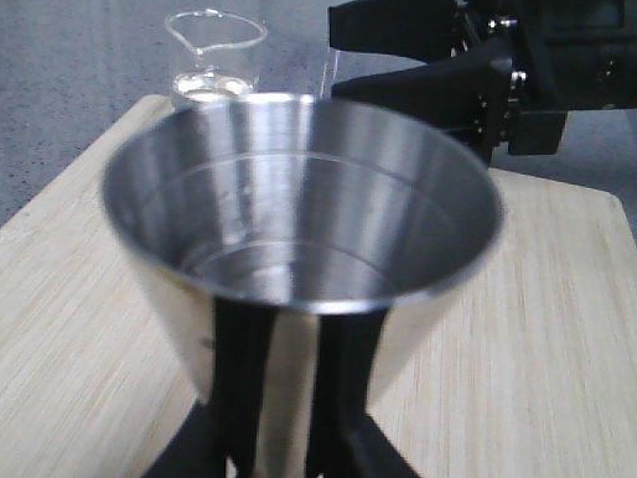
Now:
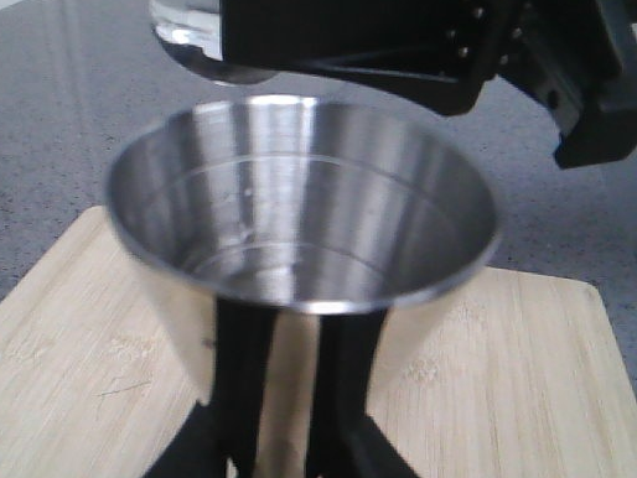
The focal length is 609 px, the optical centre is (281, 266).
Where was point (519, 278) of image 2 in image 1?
[547, 184]
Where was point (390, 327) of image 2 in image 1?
on the gripper
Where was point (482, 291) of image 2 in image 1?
[513, 192]
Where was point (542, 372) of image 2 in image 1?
[565, 256]
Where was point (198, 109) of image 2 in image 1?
moved
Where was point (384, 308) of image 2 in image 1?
on the gripper
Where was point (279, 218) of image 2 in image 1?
moved
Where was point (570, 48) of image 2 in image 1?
out of view
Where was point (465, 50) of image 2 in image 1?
out of view
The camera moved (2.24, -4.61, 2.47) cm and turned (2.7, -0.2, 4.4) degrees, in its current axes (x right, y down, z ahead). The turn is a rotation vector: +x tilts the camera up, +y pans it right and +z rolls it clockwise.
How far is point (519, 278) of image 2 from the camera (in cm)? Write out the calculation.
In image 1: (547, 184)
Lens distortion: small
Corrected for the turn = (547, 184) rotated by (-2.7, 0.2, -4.4) degrees = (542, 193)
Shift in y = 193 − 278 = -85 px
Pixels from centre = 193 − 266 = -73 px
Depth = (focal length × move down − pixels from centre × move ahead) ÷ shift = (609 × (-4.61) − (-73) × 2.47) ÷ (-85) = (-2807.49 − (-180.31)) ÷ (-85) = -2627.18 ÷ (-85) = 30.9 cm
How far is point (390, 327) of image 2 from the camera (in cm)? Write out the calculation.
In image 1: it moves with the camera, so can't triangulate
Depth by eye ≈ 6.0 cm
